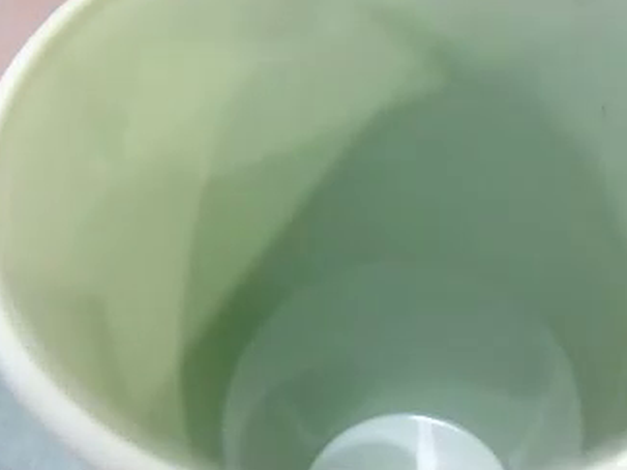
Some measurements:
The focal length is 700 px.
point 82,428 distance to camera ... 5.7cm
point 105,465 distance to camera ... 5.6cm
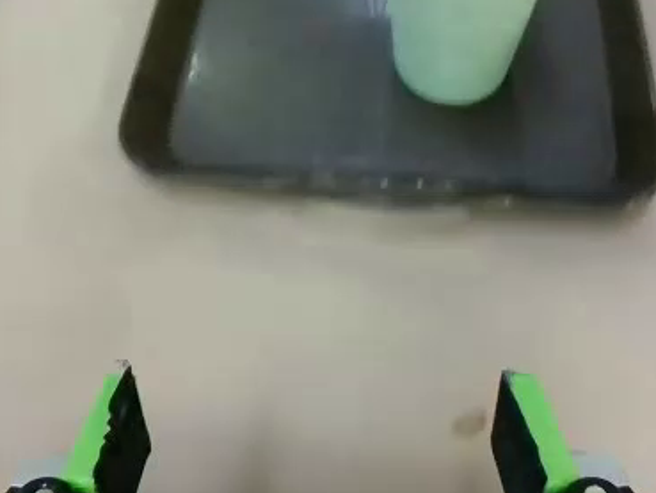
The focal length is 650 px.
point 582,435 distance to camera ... 28.2cm
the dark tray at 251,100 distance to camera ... 35.3cm
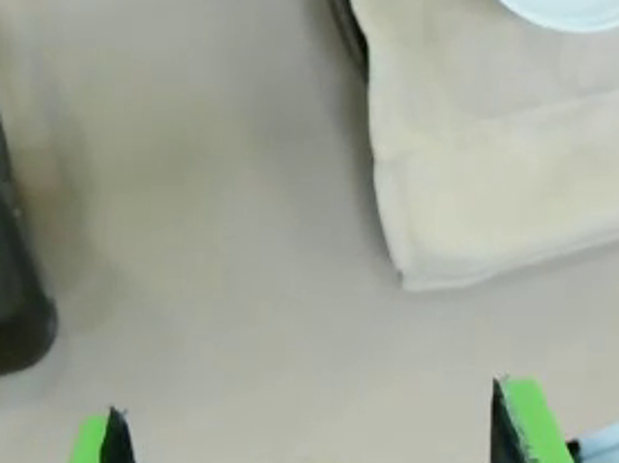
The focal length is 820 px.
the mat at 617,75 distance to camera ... 37.6cm
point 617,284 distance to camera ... 47.4cm
